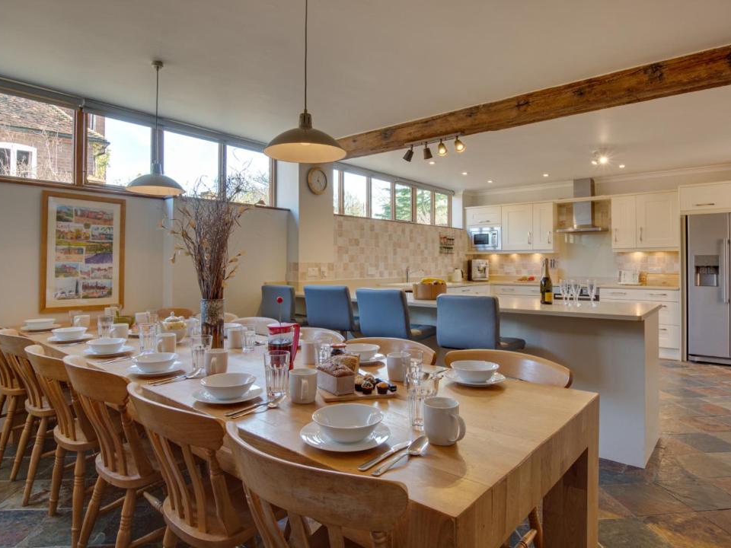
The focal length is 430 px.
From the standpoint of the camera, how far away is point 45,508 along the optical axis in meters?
2.08

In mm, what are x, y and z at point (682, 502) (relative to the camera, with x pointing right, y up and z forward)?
(1560, -1126, 2095)

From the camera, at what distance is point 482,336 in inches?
105

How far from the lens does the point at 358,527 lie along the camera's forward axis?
2.36 feet

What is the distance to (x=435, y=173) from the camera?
6.01m

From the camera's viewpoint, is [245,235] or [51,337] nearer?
[51,337]

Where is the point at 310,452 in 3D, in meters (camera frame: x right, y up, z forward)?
(-0.13, -0.41, 0.98)

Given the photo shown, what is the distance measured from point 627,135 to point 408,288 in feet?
9.11

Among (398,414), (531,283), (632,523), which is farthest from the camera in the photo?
(531,283)

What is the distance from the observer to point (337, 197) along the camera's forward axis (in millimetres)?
5386

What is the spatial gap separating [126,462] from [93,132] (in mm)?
3010

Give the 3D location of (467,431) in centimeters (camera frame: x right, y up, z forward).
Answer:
(26, -40, 110)

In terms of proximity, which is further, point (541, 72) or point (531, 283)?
point (531, 283)

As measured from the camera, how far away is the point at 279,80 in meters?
3.04

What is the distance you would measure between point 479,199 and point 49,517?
23.2 ft

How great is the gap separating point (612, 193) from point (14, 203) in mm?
6950

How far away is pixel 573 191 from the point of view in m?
6.50

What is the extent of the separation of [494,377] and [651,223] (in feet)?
17.8

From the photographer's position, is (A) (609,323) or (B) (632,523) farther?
(A) (609,323)

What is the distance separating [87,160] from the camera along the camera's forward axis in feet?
11.3

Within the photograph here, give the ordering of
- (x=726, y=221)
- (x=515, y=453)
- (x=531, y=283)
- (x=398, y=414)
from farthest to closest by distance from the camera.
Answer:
(x=531, y=283), (x=726, y=221), (x=398, y=414), (x=515, y=453)

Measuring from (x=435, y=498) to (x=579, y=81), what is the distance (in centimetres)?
322

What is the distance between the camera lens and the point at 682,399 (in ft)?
12.1
